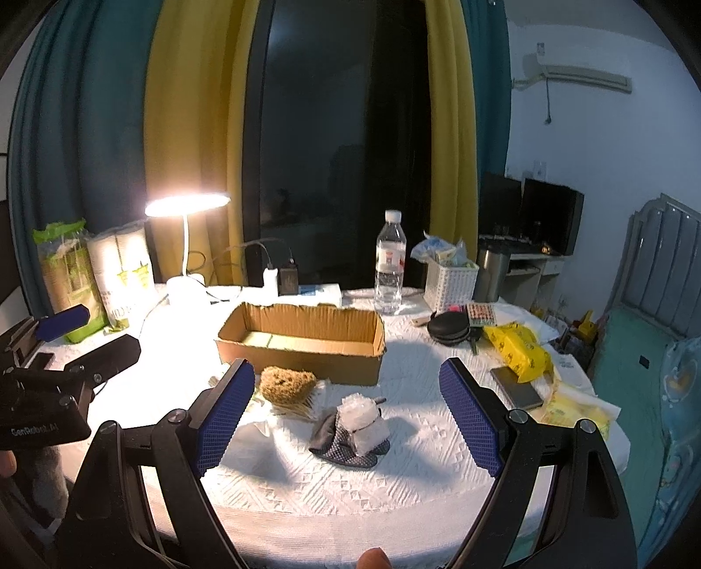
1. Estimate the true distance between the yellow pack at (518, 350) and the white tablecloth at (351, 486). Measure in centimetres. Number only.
35.1
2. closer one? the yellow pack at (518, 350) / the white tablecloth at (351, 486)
white tablecloth
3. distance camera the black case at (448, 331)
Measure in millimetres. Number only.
476
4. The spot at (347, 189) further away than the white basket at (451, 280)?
yes
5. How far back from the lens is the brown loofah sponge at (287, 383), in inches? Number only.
12.5
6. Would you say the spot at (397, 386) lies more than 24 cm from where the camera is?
yes
